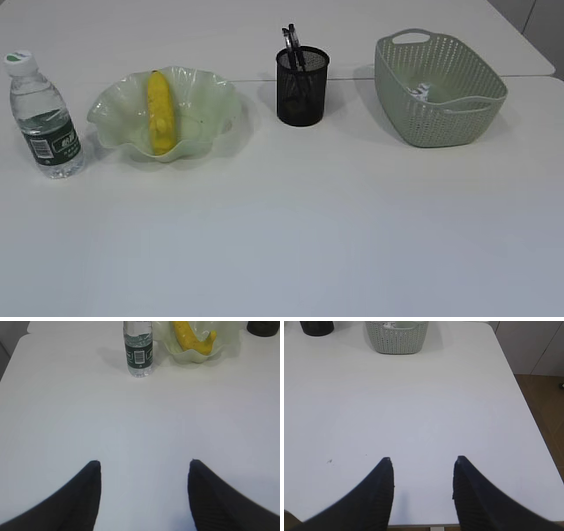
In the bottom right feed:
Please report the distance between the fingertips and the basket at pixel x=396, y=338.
roughly 435 millimeters
